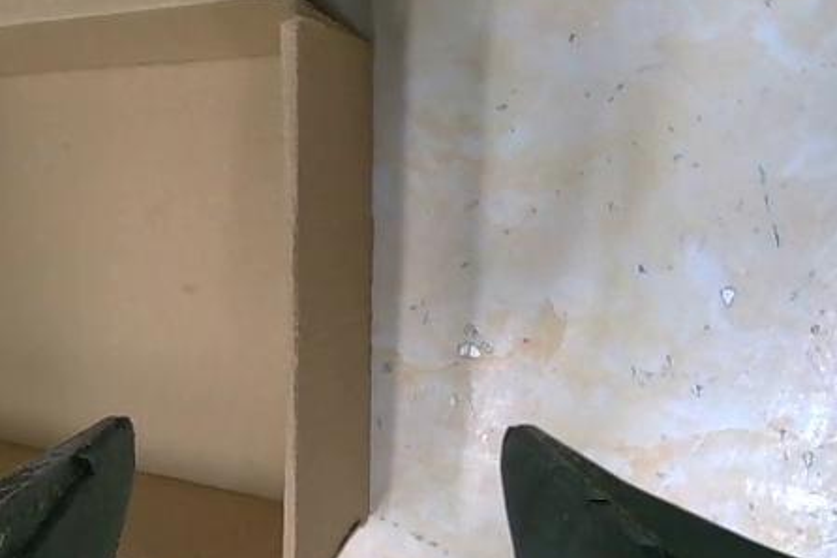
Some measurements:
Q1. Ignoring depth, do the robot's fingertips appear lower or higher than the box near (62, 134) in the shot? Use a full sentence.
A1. The robot's fingertips are lower in the shot.

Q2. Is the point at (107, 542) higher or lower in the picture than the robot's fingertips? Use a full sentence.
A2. In the picture, the point at (107, 542) appears lower than the robot's fingertips.

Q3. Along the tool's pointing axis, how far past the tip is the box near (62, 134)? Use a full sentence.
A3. In the gripper's forward direction, the gap from the tips to the box measures 19.5 centimetres.

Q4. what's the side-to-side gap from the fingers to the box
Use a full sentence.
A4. The left/right gap between the gripper fingers and the box measures 11.1 centimetres to the left.

